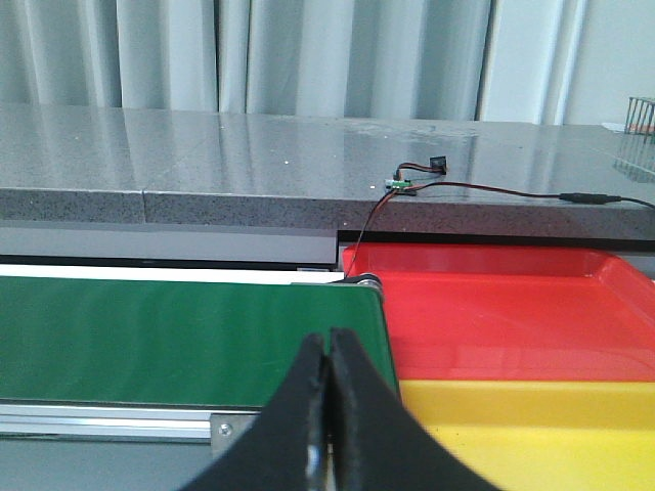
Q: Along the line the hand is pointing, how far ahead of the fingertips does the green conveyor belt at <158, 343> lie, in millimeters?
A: approx. 196 mm
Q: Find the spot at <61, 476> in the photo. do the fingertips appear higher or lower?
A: higher
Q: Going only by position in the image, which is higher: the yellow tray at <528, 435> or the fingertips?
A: the fingertips
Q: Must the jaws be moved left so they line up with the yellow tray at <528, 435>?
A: nope
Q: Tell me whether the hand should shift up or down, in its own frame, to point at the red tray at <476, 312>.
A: down
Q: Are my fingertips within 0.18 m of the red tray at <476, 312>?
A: nope
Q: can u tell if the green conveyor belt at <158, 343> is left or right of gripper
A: left
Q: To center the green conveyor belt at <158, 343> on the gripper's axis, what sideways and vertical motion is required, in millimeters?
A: 117 mm to the left, then 119 mm down
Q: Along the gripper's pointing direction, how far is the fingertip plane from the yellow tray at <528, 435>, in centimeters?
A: approx. 19.3 cm
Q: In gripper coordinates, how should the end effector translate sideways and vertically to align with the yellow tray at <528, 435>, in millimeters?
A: 141 mm to the right, then 192 mm down
